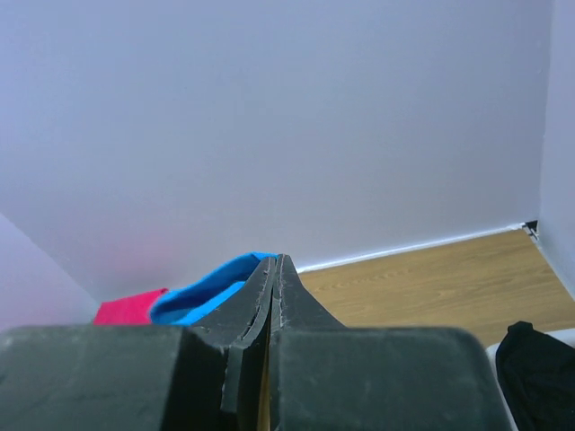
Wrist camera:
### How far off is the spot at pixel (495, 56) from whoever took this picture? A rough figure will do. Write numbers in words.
Five hundred sixty-eight millimetres

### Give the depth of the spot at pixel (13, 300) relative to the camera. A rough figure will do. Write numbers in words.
Eight hundred thirty-six millimetres

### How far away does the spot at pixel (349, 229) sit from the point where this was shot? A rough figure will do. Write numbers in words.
Eight hundred nineteen millimetres

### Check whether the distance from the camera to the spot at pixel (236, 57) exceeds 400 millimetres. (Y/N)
Y

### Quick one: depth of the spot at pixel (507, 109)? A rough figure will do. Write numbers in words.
Six hundred twenty-two millimetres

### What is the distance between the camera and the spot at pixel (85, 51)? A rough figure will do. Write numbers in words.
Six hundred nine millimetres

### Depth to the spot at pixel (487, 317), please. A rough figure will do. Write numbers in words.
Six hundred thirty-five millimetres

